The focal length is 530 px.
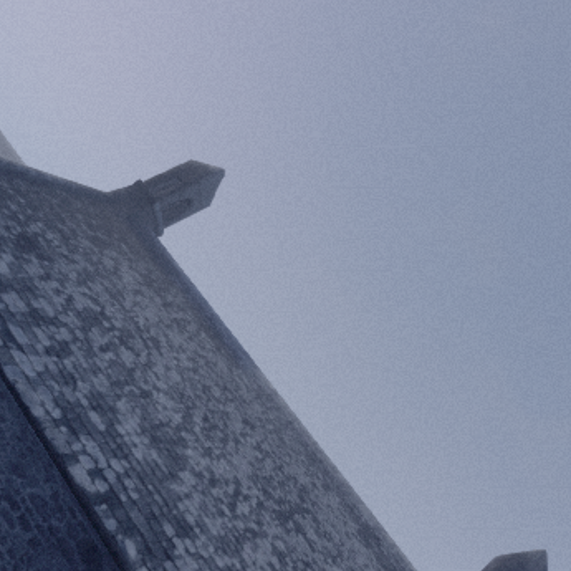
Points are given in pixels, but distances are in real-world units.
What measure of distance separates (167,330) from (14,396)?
20.1ft

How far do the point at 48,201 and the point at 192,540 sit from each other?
1215 centimetres

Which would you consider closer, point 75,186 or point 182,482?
point 182,482

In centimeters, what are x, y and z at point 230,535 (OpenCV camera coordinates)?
(-127, 577, 1146)

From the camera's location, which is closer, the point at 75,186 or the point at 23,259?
the point at 23,259

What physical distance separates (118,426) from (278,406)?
6993 mm

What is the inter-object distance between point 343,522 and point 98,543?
26.4 feet

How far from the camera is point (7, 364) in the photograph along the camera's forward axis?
1123 cm

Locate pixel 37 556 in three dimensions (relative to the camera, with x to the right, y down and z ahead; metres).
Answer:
(-4.65, 5.08, 9.33)

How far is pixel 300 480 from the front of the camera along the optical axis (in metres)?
15.2

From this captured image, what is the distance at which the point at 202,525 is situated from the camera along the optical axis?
11157 mm

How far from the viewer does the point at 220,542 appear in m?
11.1

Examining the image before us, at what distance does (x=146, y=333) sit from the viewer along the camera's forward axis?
51.4ft

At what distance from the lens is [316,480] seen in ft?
52.2

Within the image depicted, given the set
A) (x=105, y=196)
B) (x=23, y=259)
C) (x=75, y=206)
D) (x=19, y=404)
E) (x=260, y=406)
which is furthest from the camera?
(x=105, y=196)

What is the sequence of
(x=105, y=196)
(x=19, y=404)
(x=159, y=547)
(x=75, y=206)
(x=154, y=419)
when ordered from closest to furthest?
(x=159, y=547) < (x=19, y=404) < (x=154, y=419) < (x=75, y=206) < (x=105, y=196)

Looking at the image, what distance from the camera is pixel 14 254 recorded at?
14.5 m

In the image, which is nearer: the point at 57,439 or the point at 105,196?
the point at 57,439

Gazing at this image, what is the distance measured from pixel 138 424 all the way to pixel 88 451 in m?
1.71

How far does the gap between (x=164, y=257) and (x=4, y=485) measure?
11656 millimetres

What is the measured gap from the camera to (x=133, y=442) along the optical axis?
11.8 meters

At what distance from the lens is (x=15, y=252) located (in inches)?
574

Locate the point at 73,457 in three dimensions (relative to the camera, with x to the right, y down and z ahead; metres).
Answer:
(-4.29, 3.51, 10.40)
